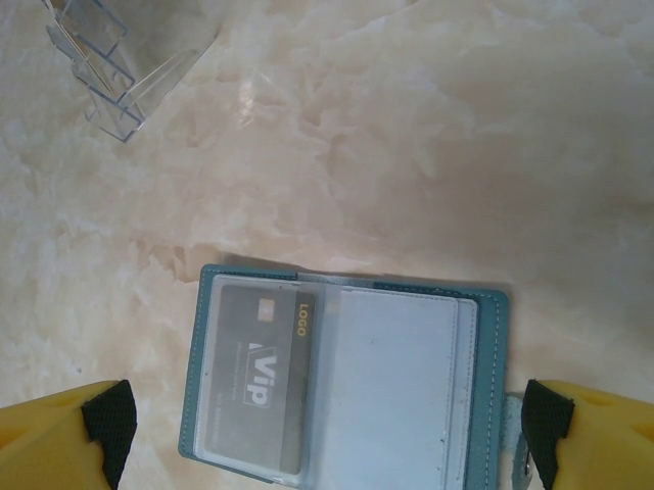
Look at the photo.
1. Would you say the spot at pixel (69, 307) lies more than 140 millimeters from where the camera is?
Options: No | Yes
Yes
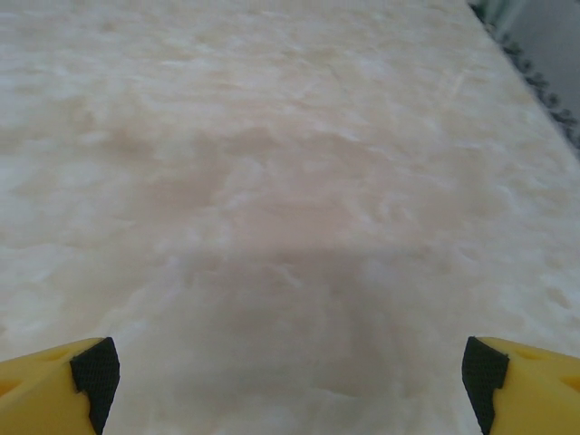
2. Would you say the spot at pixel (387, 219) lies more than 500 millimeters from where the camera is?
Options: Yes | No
No
